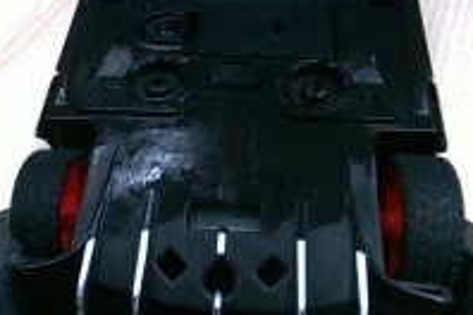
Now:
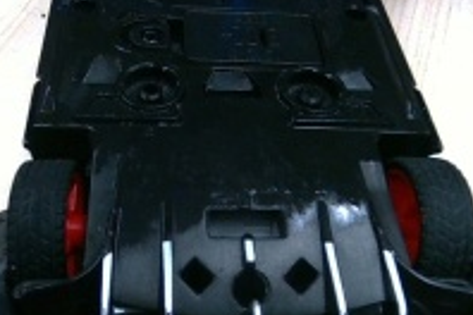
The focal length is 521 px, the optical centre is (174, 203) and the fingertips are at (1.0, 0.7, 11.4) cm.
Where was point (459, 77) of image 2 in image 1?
out of view
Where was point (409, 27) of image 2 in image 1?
[454, 17]
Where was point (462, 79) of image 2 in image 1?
out of view
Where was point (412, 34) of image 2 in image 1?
[456, 24]
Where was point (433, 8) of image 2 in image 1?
out of view
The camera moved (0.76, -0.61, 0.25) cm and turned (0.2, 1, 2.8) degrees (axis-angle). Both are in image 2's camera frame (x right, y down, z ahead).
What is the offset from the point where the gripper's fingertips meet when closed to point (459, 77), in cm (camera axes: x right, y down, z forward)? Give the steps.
Match in image 1: out of view, so can't triangulate
Depth: about 13.1 cm
Right of the camera = (x - centre x) * depth / focal length = (459 - 174) * 13.1 / 521 = 7.2 cm
Down from the camera = (y - centre y) * depth / focal length = (77 - 203) * 13.1 / 521 = -3.2 cm
Offset = (right, down, depth) - fingertips = (7.2, -3.2, 13.1) - (1.0, 0.7, 11.4) = (6.2, -3.9, 1.7) cm
Between the fingers? no
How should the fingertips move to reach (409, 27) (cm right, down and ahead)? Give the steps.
Match in image 1: (454, 17)
Lens distortion: small
Without the rotation = (454, 17) rotated by (-0.2, -1, -2.8) degrees = (433, 8)
Parallax in x = 433 - 409 = 24 px
Pixels from centre = 433 - 174 = 259 px
Depth = (focal length * move right - pixels from centre * move ahead) / parallax = (521 * 0.76 - 259 * 0.25) / 24 = (395.96 - 64.75) / 24 = 331.21 / 24 = 13.8 cm
Right of the camera = (x - centre x) * depth / focal length = (409 - 174) * 13.8 / 521 = 6.2 cm
Down from the camera = (y - centre y) * depth / focal length = (27 - 203) * 13.8 / 521 = -4.7 cm
Offset = (right, down, depth) - fingertips = (6.2, -4.7, 13.8) - (1.0, 0.7, 11.4) = (5.2, -5.4, 2.4) cm
Between the fingers? no
